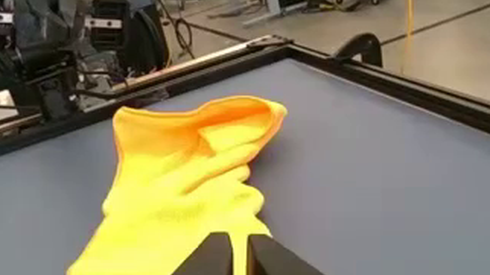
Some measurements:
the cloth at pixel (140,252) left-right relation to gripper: Left
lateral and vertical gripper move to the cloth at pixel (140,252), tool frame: Left: 4.8 cm / down: 14.2 cm
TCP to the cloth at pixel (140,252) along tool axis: 24.6 cm
